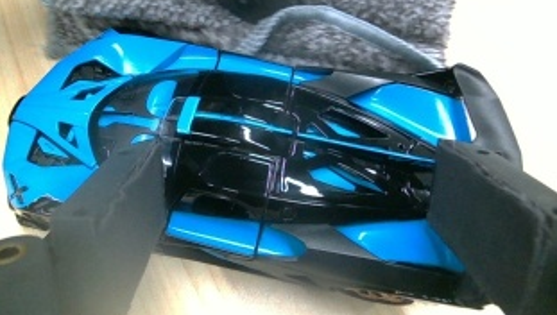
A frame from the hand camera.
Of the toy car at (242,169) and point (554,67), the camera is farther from point (554,67).
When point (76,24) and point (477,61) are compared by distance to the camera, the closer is point (76,24).
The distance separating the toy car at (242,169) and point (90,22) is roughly 8 cm.
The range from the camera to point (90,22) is 13 cm.
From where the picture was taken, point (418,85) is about 12 cm away.
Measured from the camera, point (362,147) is 11 cm away.
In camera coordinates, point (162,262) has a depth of 12 cm.
